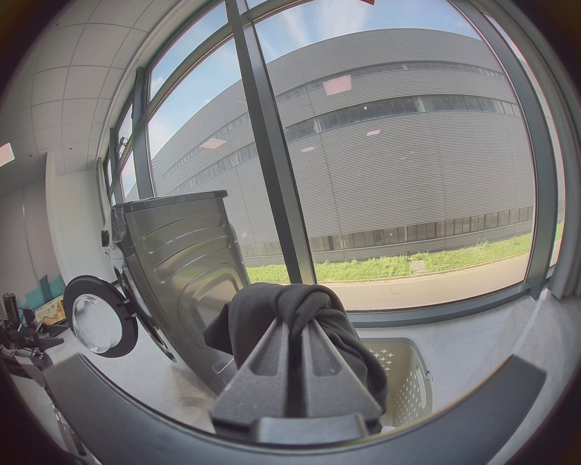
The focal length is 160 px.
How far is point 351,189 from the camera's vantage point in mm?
601

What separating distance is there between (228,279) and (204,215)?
0.244 meters

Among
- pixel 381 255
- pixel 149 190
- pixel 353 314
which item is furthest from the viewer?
pixel 149 190

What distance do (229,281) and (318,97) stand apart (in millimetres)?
814

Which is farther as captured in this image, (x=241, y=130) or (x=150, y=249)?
(x=241, y=130)

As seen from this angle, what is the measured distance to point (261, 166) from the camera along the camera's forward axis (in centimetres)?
62.4

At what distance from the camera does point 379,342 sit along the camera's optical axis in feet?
1.098

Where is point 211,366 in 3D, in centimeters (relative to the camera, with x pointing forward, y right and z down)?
(38.1, -25.9, 43.9)

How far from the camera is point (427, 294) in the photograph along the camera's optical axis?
0.599 meters

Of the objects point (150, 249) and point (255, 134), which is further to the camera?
point (255, 134)

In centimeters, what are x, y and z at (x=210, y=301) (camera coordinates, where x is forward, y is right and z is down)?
(44.9, -26.0, 22.5)

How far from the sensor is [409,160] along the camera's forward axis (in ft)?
1.600

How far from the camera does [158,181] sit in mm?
1211

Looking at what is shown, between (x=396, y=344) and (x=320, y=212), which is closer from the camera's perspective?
(x=396, y=344)

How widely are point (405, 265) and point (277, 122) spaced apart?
857 mm

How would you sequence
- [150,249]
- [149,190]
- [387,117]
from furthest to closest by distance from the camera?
[149,190]
[387,117]
[150,249]

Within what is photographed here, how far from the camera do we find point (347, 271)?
74.0 cm

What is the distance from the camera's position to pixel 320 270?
791mm

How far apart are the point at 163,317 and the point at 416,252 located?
93.1 cm

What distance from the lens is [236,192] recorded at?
0.857 meters

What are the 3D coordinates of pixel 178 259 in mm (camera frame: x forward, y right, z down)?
(380, -314, 78)

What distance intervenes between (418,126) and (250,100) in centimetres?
69.7

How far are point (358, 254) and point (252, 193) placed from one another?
61.2 centimetres
